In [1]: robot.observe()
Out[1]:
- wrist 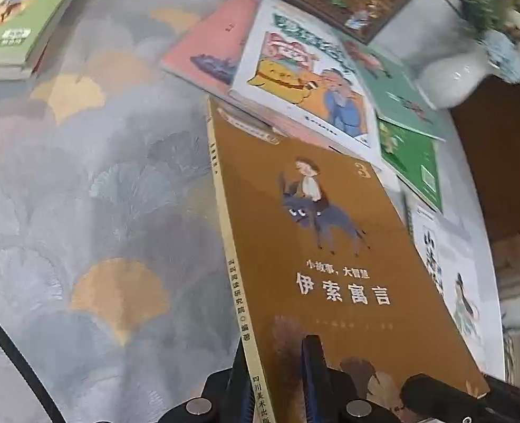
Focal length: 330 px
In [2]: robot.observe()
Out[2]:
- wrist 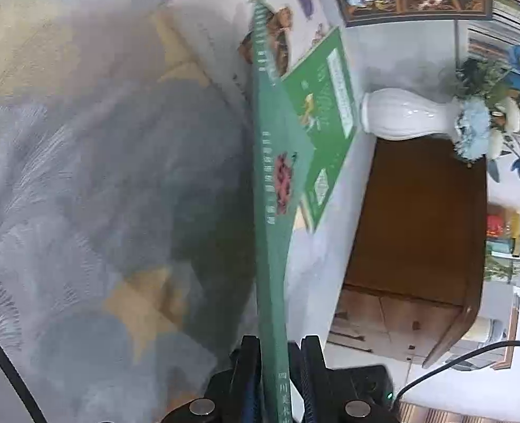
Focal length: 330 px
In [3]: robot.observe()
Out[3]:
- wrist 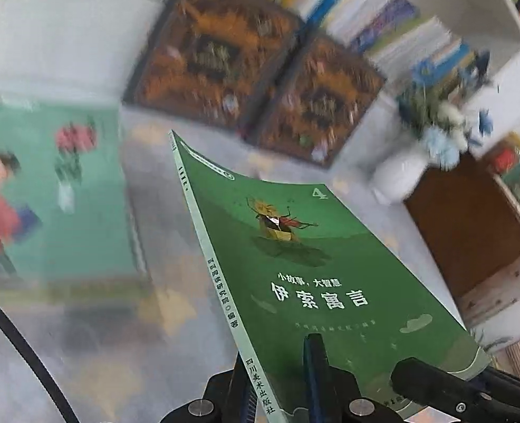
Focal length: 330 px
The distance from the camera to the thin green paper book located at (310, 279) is 18.4cm.
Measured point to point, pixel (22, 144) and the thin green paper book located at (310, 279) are 27.3cm apart.
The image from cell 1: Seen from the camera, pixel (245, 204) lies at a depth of 16.3cm.
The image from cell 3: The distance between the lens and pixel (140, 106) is 46.6cm.
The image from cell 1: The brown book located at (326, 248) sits 18.5cm from the camera.
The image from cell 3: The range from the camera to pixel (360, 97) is 56.6cm.
